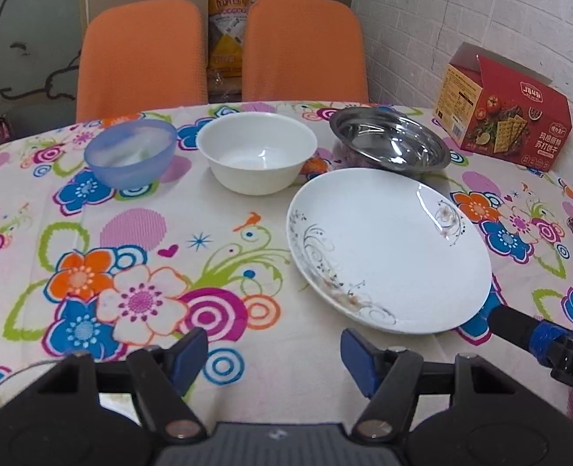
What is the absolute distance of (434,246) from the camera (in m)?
0.285

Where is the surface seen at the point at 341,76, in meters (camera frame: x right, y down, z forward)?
(0.162, -0.462, 0.875)

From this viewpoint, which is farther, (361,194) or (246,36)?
(246,36)

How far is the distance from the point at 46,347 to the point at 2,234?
6.51 inches

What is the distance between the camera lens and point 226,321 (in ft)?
0.714

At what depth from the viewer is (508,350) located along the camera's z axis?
8.39 inches

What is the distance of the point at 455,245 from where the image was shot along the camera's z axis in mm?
274

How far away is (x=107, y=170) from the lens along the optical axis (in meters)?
0.263

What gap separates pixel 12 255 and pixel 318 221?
29.7 cm

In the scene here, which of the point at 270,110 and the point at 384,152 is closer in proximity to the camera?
the point at 384,152

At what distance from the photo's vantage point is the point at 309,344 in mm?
211

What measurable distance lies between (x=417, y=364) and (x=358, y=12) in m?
1.393

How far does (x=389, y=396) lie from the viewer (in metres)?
0.070

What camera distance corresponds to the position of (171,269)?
0.243 metres

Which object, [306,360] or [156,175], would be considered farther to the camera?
[156,175]

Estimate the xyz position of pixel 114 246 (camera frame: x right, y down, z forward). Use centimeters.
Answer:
(-14.8, 1.0, 25.3)

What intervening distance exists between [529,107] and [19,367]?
2.251 ft

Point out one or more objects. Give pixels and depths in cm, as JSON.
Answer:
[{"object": "white bowl", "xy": [256, 156], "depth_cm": 35.7}, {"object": "blue plastic bowl", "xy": [130, 152], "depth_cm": 33.6}, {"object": "red cracker box", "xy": [505, 122], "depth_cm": 40.5}, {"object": "steel bowl", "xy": [391, 138], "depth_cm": 37.9}]
